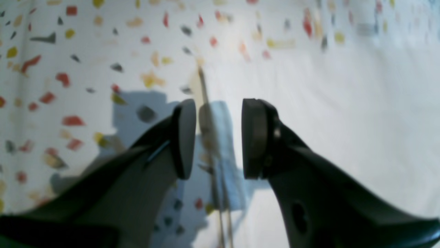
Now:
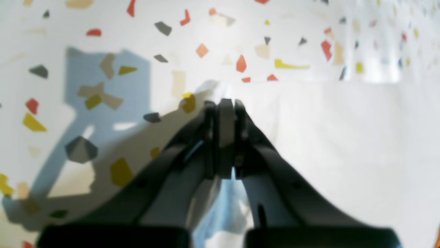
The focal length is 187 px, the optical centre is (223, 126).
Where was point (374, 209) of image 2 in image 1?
[366, 156]
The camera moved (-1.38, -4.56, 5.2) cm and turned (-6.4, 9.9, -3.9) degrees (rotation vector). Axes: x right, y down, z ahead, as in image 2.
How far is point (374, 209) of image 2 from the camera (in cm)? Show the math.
Match in image 1: (366, 156)
Lens distortion: small
With the camera's turn undone = (366, 156) rotated by (6.4, -9.9, 3.9) degrees = (318, 140)
Disparity in y = 140 - 209 = -69 px
Pixels from centre = 140 - 126 = 14 px
Depth = (focal length * move down - pixels from centre * move ahead) / disparity = (187 * (-4.56) - 14 * 5.2) / (-69) = (-852.72 - 72.8) / (-69) = -925.52 / (-69) = 13.4 cm
